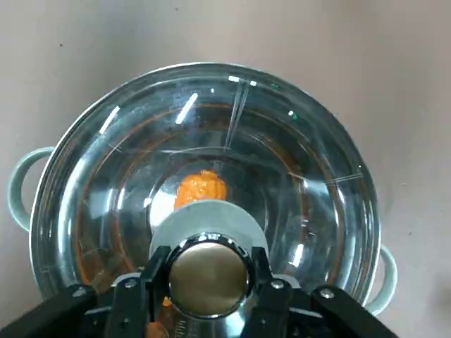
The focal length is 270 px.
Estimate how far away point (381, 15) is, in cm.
32.8
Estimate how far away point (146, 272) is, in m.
0.12
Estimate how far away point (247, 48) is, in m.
0.32
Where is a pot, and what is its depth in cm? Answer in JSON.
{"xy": [234, 121], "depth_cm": 20.4}
